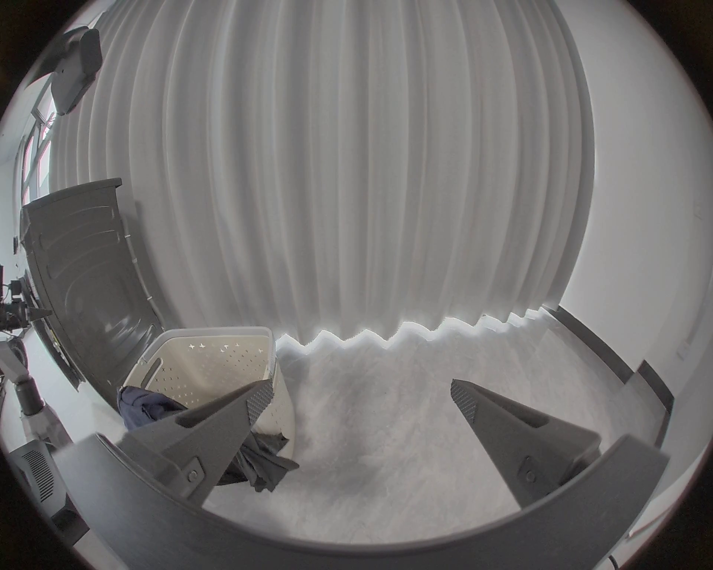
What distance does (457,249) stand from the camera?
0.72 m

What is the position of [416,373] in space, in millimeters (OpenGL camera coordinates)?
(243, -363, -732)

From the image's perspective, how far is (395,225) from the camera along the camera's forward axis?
0.65 m

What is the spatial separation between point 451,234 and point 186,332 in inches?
37.41

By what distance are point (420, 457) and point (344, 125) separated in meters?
1.03

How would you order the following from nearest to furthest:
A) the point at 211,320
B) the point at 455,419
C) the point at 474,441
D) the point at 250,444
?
the point at 250,444 → the point at 474,441 → the point at 455,419 → the point at 211,320

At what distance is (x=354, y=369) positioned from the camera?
760mm

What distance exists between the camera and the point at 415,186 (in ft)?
1.95

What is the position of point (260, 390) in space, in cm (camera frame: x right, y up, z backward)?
(-5.3, -5.8, -9.1)

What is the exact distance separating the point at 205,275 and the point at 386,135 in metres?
0.86

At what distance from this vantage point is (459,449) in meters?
0.44

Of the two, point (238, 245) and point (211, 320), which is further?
point (211, 320)

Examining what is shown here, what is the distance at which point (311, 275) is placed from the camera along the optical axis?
2.375 ft

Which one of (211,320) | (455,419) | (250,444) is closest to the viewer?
(250,444)

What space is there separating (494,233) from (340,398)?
916mm

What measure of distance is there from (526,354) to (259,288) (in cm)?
127.9

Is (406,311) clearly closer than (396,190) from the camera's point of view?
No

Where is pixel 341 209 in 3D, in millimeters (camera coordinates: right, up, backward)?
(-50, 247, -612)

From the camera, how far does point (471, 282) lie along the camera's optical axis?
0.84 metres

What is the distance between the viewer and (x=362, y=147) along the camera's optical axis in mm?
534

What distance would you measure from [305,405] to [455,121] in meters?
1.15

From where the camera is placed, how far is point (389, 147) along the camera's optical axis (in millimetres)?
542
